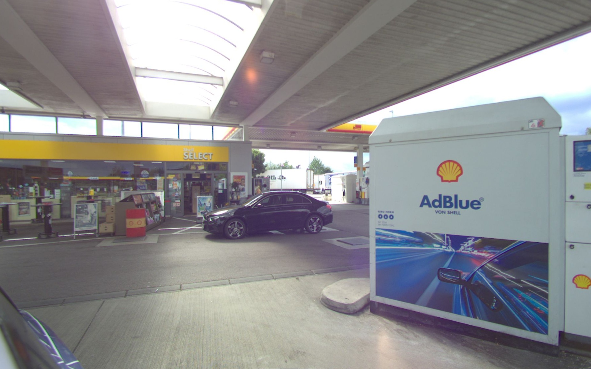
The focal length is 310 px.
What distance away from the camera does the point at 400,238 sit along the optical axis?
9301 mm

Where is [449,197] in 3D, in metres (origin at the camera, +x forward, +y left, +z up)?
(3.17, -1.63, -0.14)

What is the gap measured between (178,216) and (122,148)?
166 inches

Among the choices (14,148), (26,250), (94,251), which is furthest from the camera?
(14,148)

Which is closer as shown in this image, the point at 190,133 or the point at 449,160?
the point at 449,160

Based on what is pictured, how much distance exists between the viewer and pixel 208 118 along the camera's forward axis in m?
16.0

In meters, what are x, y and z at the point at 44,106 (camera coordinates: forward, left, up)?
(13.10, 10.51, 3.21)

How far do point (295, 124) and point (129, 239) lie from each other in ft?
35.5

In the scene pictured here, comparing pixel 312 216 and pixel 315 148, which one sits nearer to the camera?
pixel 312 216

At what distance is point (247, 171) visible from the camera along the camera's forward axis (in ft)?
56.9

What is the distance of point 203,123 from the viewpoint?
16938 millimetres

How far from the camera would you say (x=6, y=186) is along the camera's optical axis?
54.8 feet

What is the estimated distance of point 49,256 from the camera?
7.21m

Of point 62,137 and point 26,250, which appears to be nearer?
point 26,250

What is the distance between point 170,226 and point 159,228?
1.10m

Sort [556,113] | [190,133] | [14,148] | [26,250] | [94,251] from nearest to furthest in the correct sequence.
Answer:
[556,113] < [94,251] < [26,250] < [14,148] < [190,133]

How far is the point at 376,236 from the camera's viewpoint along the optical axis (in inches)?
378

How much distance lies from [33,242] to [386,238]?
1101 cm

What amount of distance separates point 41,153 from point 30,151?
0.42 meters

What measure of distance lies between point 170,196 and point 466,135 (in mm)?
15569

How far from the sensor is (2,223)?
11.0 metres

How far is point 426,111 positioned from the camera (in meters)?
3.36

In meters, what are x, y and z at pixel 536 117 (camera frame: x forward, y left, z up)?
(2.72, -2.17, 0.57)
